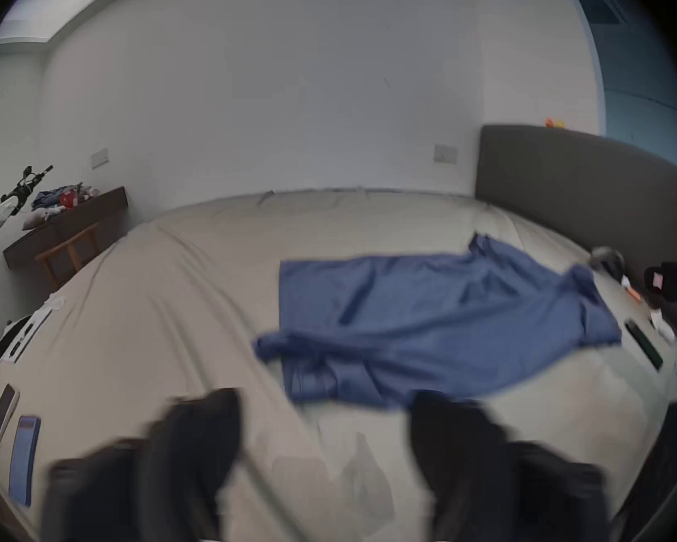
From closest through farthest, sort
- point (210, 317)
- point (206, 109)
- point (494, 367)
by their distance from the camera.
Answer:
point (494, 367) < point (210, 317) < point (206, 109)

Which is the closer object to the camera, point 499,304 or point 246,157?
point 499,304

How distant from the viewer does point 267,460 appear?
0.156 m

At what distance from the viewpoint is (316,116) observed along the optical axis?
3.533 feet

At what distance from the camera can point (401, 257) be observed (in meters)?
0.507

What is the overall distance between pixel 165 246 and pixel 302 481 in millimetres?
748

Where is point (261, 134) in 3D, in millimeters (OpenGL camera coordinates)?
(-395, 726, -1073)

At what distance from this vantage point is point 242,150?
43.08 inches

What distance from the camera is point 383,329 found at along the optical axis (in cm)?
30.2

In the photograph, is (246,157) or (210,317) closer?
(210,317)

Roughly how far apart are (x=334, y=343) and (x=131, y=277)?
555mm

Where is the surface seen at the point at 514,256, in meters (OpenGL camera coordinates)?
(0.415, 0.040, -0.459)

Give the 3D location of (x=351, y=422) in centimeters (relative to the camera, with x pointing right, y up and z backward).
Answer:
(1.4, -14.4, -19.6)

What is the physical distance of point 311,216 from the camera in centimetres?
80.2

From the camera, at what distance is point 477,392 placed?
21.5cm

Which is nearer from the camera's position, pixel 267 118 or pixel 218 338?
pixel 218 338

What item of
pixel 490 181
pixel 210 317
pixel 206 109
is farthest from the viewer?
pixel 490 181

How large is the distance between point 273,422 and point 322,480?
76 millimetres

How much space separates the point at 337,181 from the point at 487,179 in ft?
2.998

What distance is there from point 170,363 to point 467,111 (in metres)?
1.774

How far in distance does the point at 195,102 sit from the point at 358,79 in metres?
0.880

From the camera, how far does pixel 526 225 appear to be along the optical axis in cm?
84.7

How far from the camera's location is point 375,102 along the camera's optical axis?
1077 millimetres
